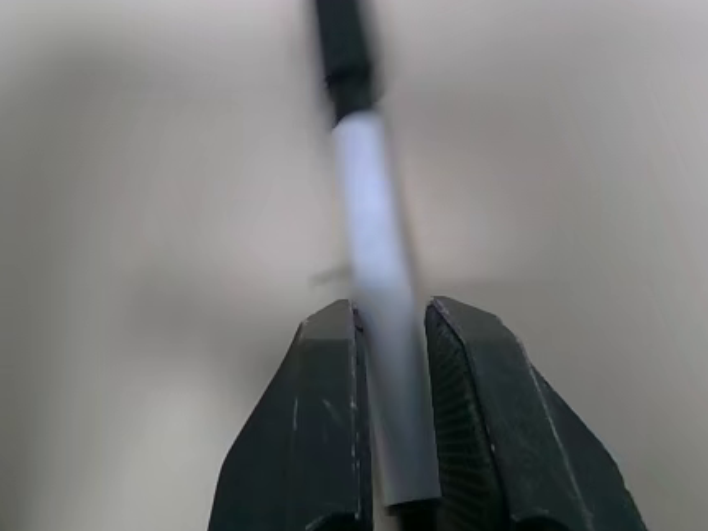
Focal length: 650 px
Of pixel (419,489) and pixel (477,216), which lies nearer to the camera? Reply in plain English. Pixel (419,489) is closer.
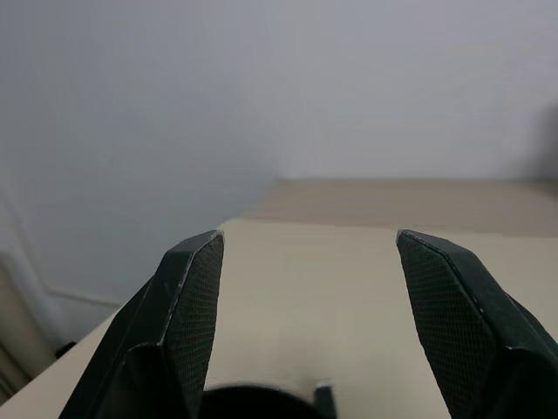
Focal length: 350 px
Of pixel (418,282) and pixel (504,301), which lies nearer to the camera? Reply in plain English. Pixel (504,301) is closer.
